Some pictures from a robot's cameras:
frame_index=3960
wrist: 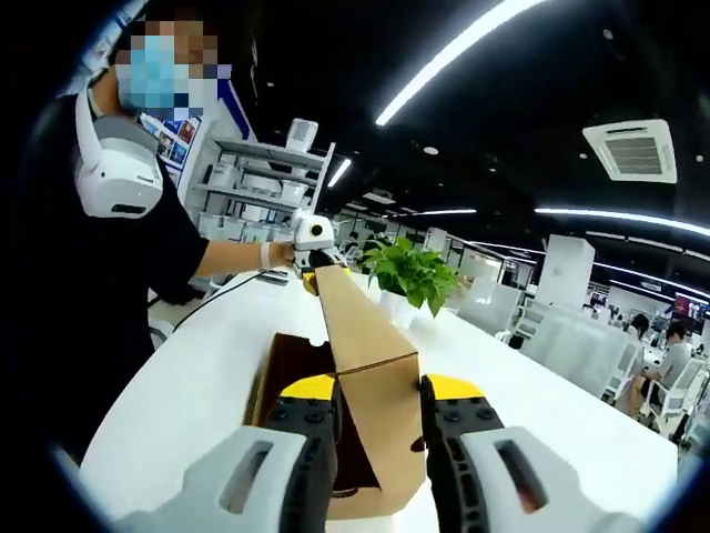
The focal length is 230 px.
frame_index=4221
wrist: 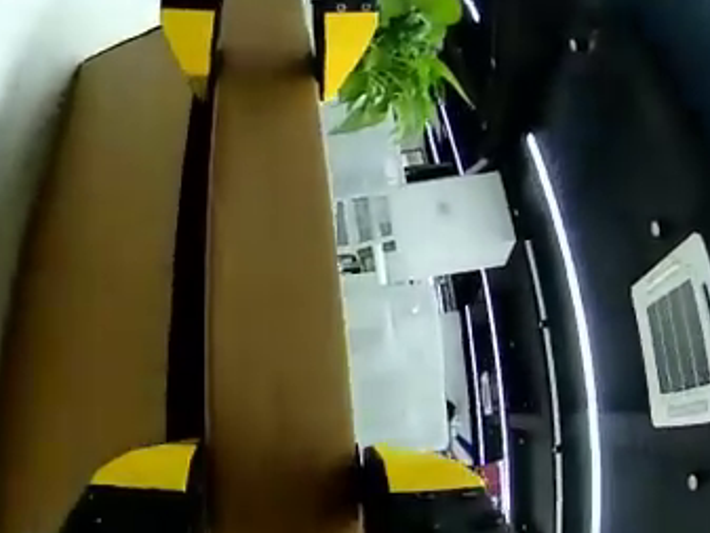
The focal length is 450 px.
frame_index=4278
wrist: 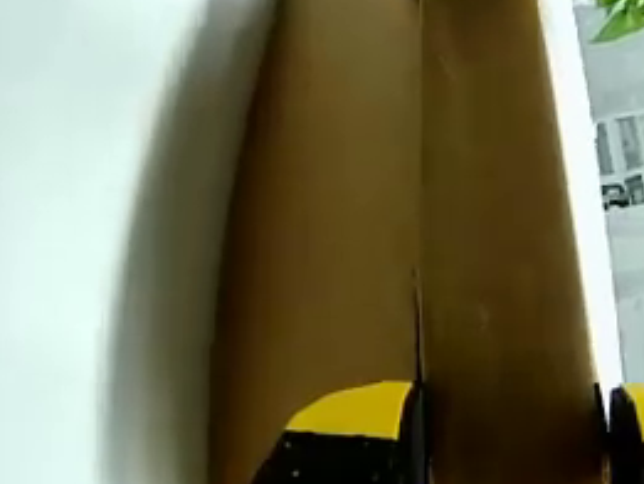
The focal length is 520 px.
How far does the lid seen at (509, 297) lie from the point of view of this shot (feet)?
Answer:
Its depth is about 0.4 feet.
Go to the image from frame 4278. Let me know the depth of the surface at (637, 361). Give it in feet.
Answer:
3.0 feet, roughly.
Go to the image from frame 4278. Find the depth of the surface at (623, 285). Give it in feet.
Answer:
Approximately 3.2 feet.
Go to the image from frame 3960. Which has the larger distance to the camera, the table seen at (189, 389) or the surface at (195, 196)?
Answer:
I think the surface at (195, 196).
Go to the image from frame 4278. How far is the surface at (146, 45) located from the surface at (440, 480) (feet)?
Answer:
Estimated: 0.6 feet.
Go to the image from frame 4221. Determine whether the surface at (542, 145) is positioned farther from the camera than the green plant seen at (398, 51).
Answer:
Yes.
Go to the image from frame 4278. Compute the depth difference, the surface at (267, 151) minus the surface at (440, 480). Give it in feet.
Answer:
Roughly 0.3 feet farther from the camera.
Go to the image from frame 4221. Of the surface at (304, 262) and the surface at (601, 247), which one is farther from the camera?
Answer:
The surface at (601, 247) is the farther one.
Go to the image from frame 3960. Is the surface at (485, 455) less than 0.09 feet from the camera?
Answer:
No.
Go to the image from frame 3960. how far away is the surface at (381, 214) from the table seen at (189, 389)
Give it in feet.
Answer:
approx 17.2 feet
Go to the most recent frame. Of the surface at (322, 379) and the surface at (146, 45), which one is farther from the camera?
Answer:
The surface at (146, 45), I'd say.
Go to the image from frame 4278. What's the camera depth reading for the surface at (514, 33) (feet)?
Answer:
The camera is 0.5 feet from the surface at (514, 33).
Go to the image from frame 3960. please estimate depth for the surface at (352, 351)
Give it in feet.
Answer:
The camera is 0.4 feet from the surface at (352, 351).
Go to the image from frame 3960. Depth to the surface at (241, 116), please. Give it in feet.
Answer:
It's about 8.2 feet away.
